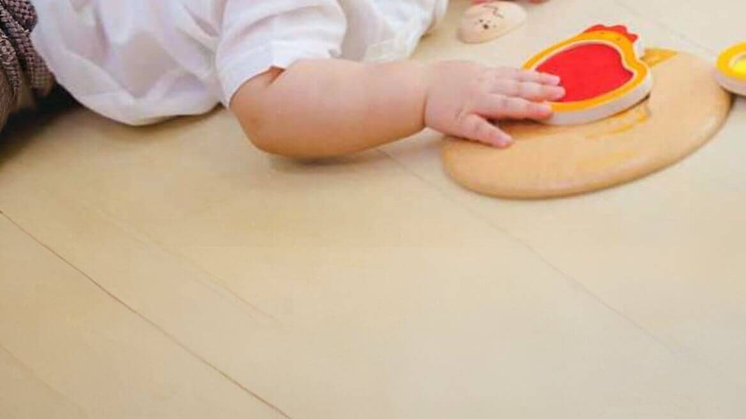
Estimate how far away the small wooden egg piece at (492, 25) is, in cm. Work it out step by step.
Edge pixels: (457, 28), (526, 15)
True span ≈ 4.1 cm
Span in the image = √((526 − 457)² + (28 − 15)²) = 70 px
Focal length ≈ 3040 px
Depth = focal length × true span / span in the image = 3040 × 4.1 / 70 = 178.1 cm
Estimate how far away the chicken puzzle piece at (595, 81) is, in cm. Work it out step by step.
Edge pixels: (549, 120), (650, 74)
True span ≈ 6.2 cm
Span in the image = √((650 − 549)² + (120 − 74)²) = 111 px
Depth = focal length × true span / span in the image = 3040 × 6.2 / 111 = 169.8 cm
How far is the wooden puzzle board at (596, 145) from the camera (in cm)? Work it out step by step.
Edge pixels: (456, 184), (713, 67)
True span ≈ 15.1 cm
Span in the image = √((713 − 456)² + (184 − 67)²) = 282 px
Depth = focal length × true span / span in the image = 3040 × 15.1 / 282 = 162.8 cm
